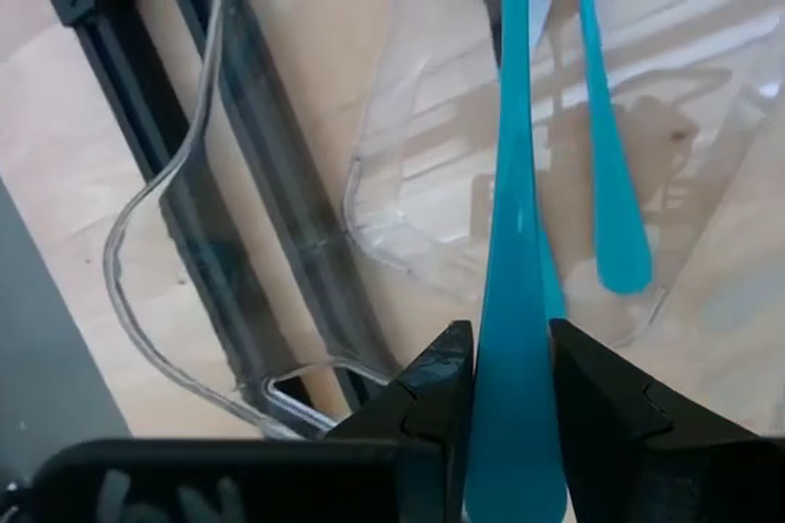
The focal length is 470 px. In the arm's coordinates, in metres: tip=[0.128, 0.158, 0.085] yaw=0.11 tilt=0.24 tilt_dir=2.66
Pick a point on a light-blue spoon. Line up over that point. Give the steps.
Light-blue spoon: at (516, 485)
Where the gripper would land: (500, 347)
Offset right in the picture: about 0.006 m
Offset up in the picture: about -0.017 m
Picture right, in the arm's axes = (cos(yaw), sin(yaw)) = (cos(0.11), sin(0.11)) = (0.994, 0.110)
Picture up, in the arm's axes = (-sin(yaw), cos(yaw)) = (-0.110, 0.994)
Move = offset right * picture right + offset up * picture up = 0.006 * (0.994, 0.110) + (-0.017) * (-0.110, 0.994) = (0.008, -0.016) m
Target = tip + move = (0.128, 0.158) + (0.008, -0.016) = (0.136, 0.142) m
Length of the move = sqrt(0.008^2 + (-0.016)^2) = 0.018 m
Lined up already (within 0.02 m)? 0.018 < 0.02, so yes
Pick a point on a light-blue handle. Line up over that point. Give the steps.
Light-blue handle: at (622, 249)
Where the gripper would land: (500, 347)
Offset right in the picture: about 0.038 m
Offset up in the picture: about 0.008 m
Picture right, in the arm's axes = (cos(yaw), sin(yaw)) = (cos(0.11), sin(0.11)) = (0.994, 0.110)
Picture up, in the arm's axes = (-sin(yaw), cos(yaw)) = (-0.110, 0.994)
Move = offset right * picture right + offset up * picture up = 0.038 * (0.994, 0.110) + 0.008 * (-0.110, 0.994) = (0.037, 0.012) m
Target = tip + move = (0.128, 0.158) + (0.037, 0.012) = (0.165, 0.170) m
Length of the move = sqrt(0.037^2 + 0.012^2) = 0.039 m
Lined up already (within 0.02 m)? 0.039 >= 0.02, so no
